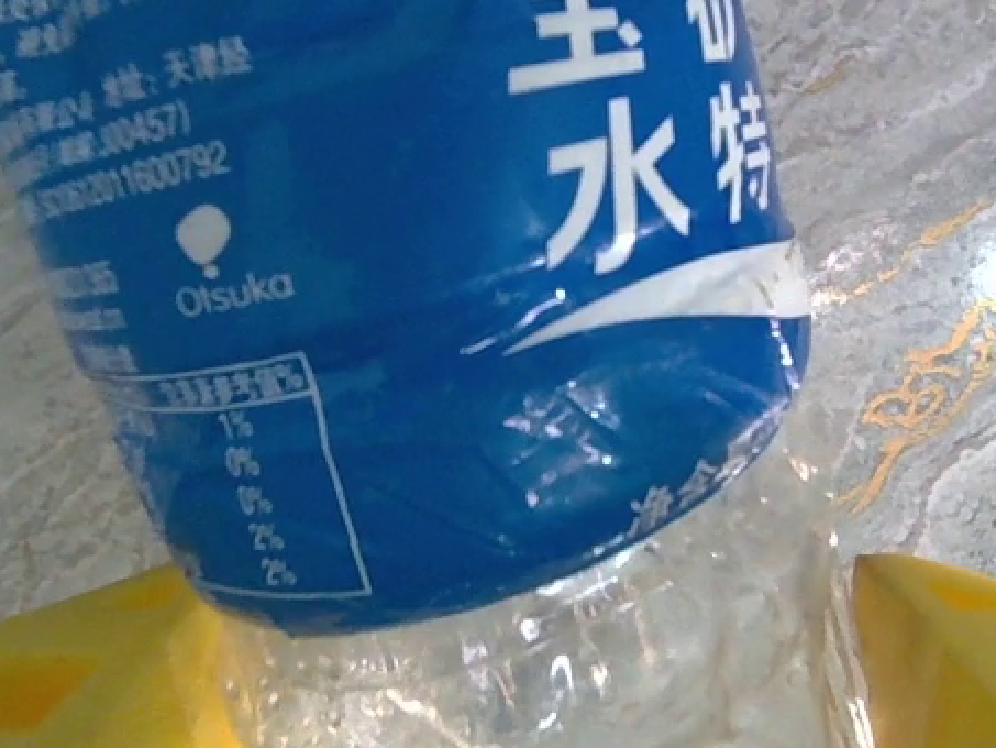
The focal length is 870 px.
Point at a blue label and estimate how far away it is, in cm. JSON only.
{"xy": [377, 126], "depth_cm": 5.2}
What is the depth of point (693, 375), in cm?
5.9
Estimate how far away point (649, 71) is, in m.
0.06
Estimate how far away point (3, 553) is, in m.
0.11
